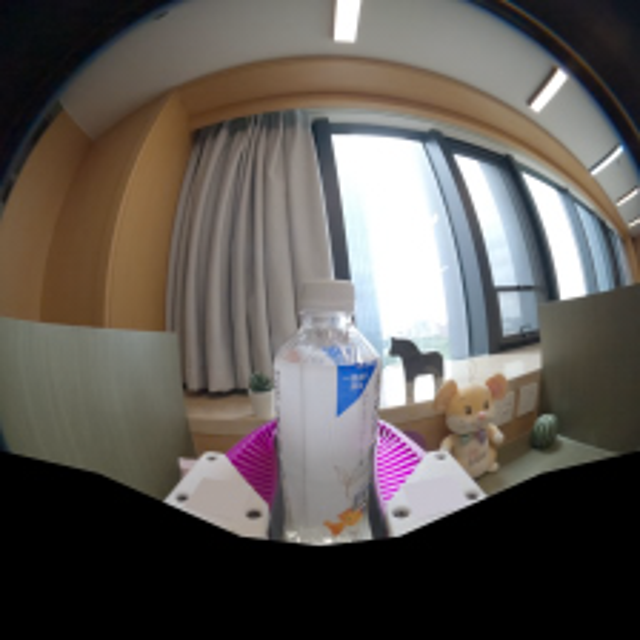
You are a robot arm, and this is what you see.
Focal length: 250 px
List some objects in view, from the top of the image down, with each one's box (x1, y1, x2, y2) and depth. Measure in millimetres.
gray curtain: [166, 111, 331, 391], 859 mm
black horse figurine: [389, 337, 443, 403], 581 mm
potted succulent plant: [249, 371, 274, 420], 518 mm
plush mouse toy: [434, 374, 509, 477], 413 mm

